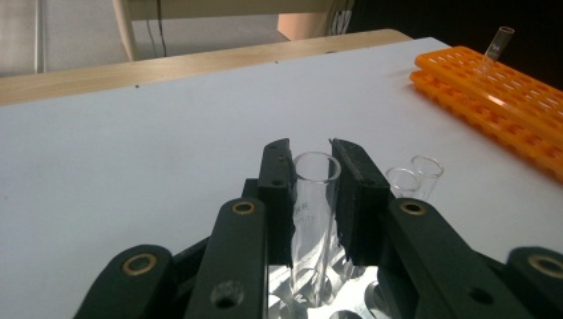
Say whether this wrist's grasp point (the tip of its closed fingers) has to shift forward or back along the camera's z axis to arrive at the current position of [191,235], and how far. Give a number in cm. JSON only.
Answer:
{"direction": "forward", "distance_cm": 10.5}

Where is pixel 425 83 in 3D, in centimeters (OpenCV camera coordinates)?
(20.6, -10.9, 41.0)

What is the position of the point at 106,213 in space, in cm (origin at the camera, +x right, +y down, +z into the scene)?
(-13.4, 4.1, 22.0)

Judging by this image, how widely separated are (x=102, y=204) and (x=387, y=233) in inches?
8.91

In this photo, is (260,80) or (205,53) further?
(205,53)

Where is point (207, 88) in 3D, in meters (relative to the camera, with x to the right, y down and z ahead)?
(-0.093, -0.090, 0.365)

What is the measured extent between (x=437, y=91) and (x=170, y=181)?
0.36m

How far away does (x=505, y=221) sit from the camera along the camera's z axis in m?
0.27

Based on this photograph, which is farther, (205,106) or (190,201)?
(205,106)

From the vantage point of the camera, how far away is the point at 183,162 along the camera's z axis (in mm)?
268

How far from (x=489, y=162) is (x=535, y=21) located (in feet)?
3.06

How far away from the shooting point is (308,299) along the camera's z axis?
0.335ft

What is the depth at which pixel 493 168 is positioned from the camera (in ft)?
1.06

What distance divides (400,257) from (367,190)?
0.02 meters

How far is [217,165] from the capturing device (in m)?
0.27

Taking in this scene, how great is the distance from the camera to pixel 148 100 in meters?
0.33

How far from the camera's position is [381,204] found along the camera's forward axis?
75mm

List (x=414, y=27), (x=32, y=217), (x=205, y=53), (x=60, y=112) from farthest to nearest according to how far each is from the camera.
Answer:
(x=414, y=27) > (x=205, y=53) > (x=60, y=112) > (x=32, y=217)

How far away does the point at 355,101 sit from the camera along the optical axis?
0.39m

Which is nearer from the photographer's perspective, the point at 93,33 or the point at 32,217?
the point at 32,217

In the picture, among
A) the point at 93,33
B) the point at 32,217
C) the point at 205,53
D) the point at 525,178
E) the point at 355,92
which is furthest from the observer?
the point at 93,33

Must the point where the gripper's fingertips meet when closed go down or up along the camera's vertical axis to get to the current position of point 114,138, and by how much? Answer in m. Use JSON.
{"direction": "up", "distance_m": 0.022}

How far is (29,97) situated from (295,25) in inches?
79.92

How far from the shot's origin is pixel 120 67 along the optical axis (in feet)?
1.35

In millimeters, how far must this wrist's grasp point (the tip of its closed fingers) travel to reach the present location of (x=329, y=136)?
222

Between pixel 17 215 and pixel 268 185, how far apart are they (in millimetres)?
233

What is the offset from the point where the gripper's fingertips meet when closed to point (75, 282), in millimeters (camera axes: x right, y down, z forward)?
(-141, 76, 70)
